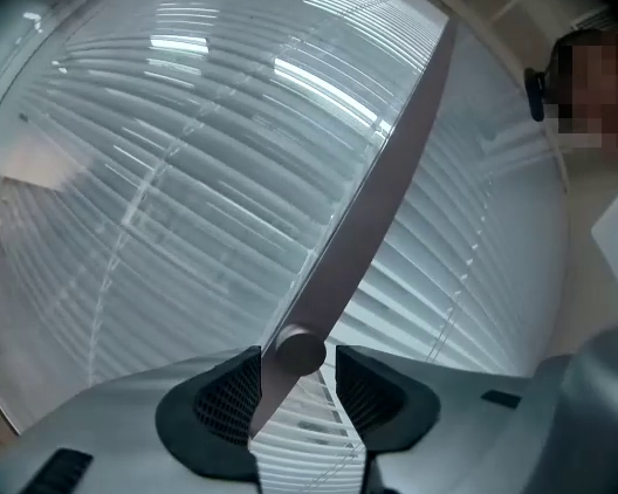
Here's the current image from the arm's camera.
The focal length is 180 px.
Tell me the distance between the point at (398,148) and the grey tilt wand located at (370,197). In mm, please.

Roughly 39 mm.

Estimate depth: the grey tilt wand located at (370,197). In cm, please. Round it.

9 cm.

